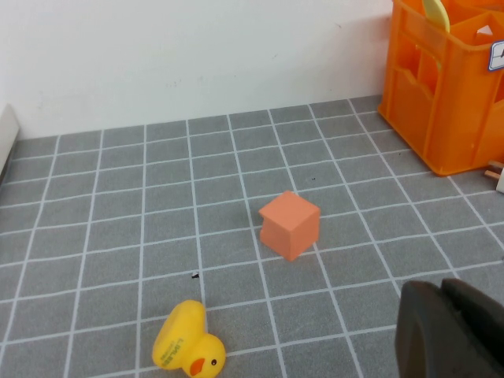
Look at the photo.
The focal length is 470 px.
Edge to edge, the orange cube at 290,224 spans 5.5 centimetres.
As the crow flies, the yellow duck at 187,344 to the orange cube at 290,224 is 12.4 centimetres.
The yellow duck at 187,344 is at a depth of 30.6 centimetres.
